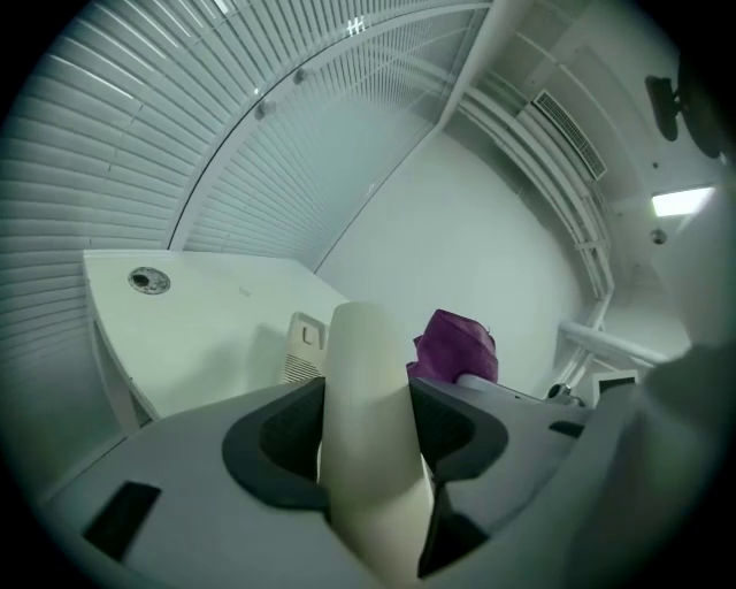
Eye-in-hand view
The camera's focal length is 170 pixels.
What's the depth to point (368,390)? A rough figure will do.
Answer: Depth: 10 cm.
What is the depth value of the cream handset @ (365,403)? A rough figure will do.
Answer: Close to 9 cm.
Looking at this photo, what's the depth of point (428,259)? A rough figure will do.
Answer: It's roughly 133 cm from the lens.
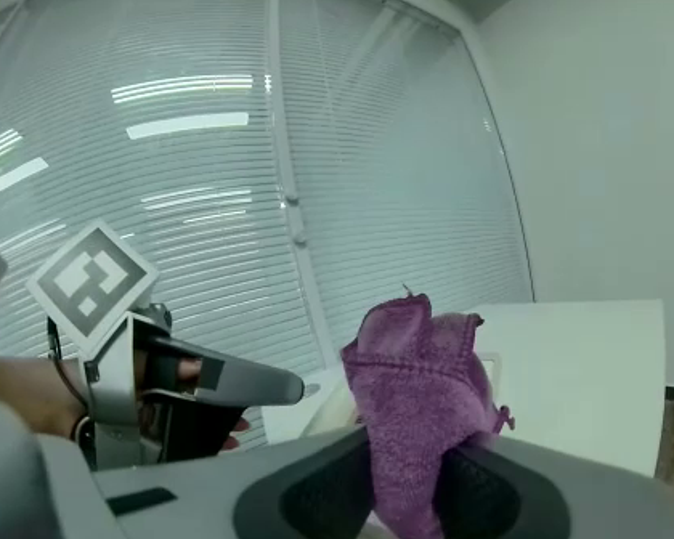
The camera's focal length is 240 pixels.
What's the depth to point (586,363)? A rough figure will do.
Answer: Depth: 22 cm.
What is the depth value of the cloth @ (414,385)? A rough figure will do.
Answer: Close to 8 cm.
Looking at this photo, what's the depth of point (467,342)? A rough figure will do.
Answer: It's roughly 9 cm from the lens.
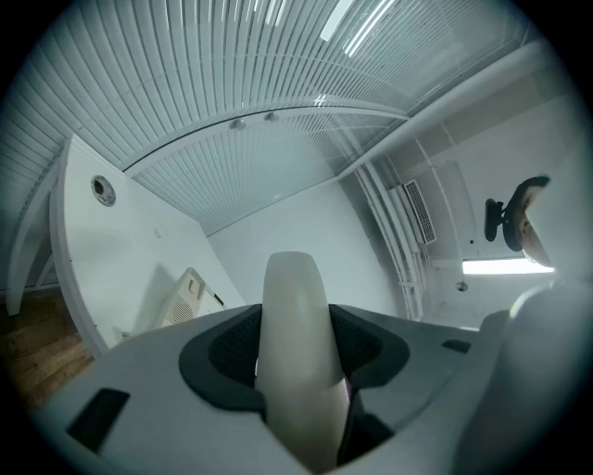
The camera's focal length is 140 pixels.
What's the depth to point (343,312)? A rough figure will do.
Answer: Depth: 8 cm.
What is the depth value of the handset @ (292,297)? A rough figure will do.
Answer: Close to 9 cm.
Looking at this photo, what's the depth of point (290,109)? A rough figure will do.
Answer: It's roughly 35 cm from the lens.
